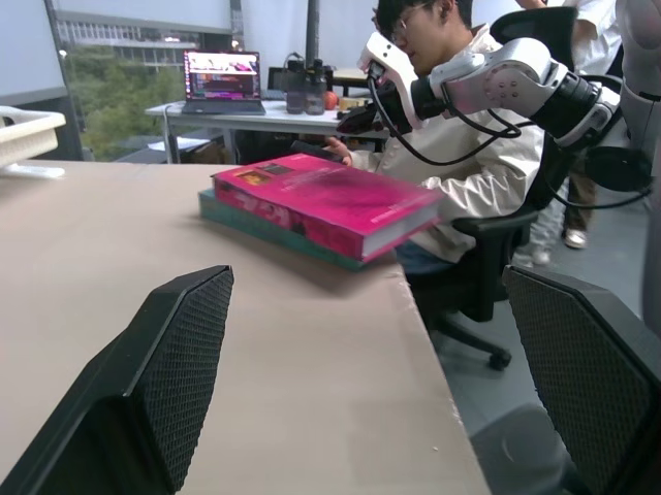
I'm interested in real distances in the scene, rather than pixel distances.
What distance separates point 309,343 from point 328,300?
6.1cm

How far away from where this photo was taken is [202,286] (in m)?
0.083

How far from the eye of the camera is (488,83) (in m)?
0.390

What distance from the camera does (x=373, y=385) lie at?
0.281 meters

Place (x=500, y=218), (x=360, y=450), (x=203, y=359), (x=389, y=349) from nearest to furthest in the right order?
(x=203, y=359), (x=360, y=450), (x=389, y=349), (x=500, y=218)

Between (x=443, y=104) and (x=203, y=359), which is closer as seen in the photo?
(x=203, y=359)

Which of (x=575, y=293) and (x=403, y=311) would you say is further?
(x=403, y=311)

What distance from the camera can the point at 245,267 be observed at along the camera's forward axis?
1.362 ft

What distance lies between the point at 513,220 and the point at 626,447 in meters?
0.841

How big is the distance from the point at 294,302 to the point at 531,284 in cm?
28.7

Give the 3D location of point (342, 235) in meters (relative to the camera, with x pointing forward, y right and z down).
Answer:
(0.399, 0.011, -0.014)

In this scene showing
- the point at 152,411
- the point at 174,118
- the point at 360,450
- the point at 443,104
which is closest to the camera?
the point at 152,411

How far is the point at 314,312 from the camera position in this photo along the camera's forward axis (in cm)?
35.3

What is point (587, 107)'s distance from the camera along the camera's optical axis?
0.370 metres

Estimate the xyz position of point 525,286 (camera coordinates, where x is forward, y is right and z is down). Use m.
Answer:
(0.092, 0.044, 0.008)

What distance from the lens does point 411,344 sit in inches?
12.65

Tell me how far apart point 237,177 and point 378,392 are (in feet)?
1.074

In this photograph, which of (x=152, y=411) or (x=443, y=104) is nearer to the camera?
(x=152, y=411)

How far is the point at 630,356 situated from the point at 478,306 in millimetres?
875

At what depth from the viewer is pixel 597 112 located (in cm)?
36.6

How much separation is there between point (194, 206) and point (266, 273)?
20.8 centimetres

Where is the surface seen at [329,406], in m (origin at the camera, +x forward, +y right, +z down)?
(0.261, -0.001, 0.101)

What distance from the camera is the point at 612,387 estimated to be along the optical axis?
0.064 m
